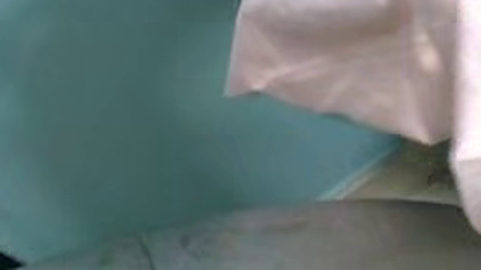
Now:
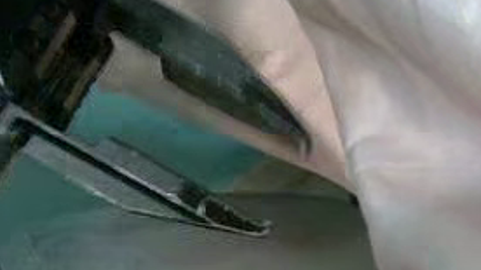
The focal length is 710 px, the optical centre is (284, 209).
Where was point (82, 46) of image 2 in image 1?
moved
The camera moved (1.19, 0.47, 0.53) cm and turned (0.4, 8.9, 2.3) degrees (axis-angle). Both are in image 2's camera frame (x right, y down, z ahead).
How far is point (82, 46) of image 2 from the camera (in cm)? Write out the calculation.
In image 1: it moved, so can't triangulate
Estimated depth ~ 19.5 cm
